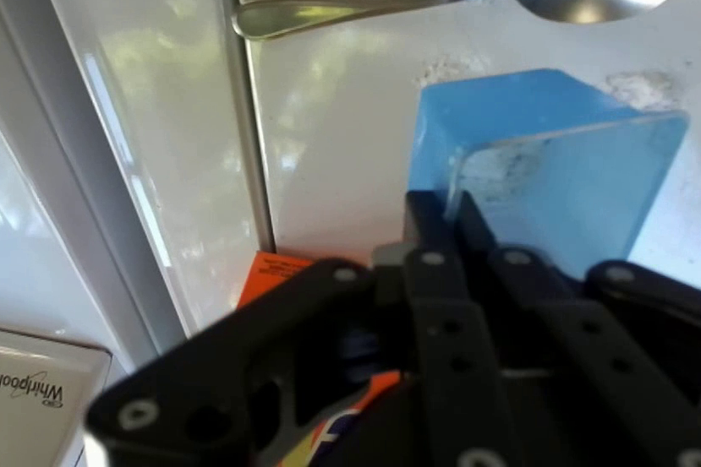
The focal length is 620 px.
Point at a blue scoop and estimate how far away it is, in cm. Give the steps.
Location: (564, 197)
Edges: (415, 122), (652, 204)
Apparent span = √((652 - 415)² + (204 - 122)²) = 251 px
Real span ≈ 7.1 cm
Distance = focal length · real span / apparent span = 620 · 7.1 / 251 = 17.5 cm
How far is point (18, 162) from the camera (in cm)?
38.8
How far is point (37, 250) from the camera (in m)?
0.460
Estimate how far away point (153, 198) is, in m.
0.378
